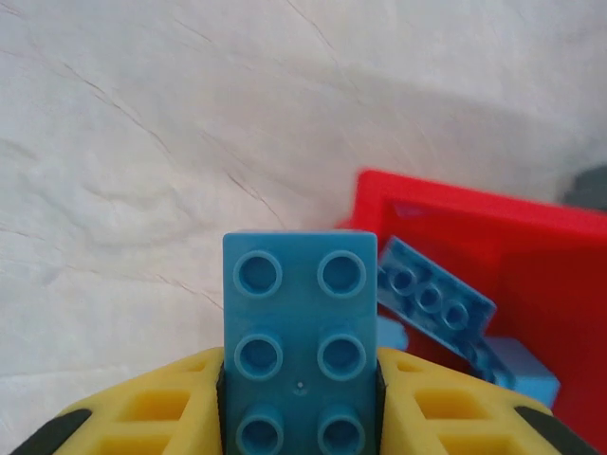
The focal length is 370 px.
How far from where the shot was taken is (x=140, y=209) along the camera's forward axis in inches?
7.64

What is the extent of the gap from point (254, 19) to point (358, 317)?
0.197 m

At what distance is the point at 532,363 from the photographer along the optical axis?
0.539 ft

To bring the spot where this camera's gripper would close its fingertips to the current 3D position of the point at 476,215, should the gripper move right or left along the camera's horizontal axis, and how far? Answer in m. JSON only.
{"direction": "right", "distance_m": 0.065}

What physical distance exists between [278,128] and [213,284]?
0.092m

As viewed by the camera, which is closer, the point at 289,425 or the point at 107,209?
the point at 289,425

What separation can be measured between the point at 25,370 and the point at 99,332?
0.038 meters

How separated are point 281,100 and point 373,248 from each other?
15.4 cm

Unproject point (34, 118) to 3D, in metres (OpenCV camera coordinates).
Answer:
(-0.137, -0.057, 0.192)

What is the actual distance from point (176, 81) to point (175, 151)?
39 millimetres

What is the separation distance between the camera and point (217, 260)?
0.197 meters

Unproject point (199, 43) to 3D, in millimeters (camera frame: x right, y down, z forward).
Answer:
(-55, -104, 206)

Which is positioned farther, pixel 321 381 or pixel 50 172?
pixel 50 172

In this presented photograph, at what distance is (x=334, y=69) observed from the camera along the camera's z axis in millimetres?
215

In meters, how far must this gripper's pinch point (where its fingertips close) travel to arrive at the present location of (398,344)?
0.090

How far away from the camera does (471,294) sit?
0.185 meters

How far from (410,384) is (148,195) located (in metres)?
0.167

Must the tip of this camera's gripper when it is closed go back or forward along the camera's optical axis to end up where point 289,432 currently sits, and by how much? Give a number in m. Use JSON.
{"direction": "back", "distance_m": 0.017}

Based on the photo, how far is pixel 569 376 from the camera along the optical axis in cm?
15.6

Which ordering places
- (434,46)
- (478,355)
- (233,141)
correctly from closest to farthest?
1. (478,355)
2. (233,141)
3. (434,46)

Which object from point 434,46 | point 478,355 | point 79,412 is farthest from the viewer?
point 434,46

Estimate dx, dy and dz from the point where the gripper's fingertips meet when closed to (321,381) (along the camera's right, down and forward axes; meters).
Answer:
(0.004, -0.004, -0.017)

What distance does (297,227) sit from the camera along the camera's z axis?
20.4 centimetres

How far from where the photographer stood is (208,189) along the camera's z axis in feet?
0.655

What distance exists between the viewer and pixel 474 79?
22.6 centimetres

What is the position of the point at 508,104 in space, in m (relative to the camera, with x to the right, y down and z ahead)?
(0.130, -0.077, 0.228)

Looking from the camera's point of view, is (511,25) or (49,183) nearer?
(49,183)
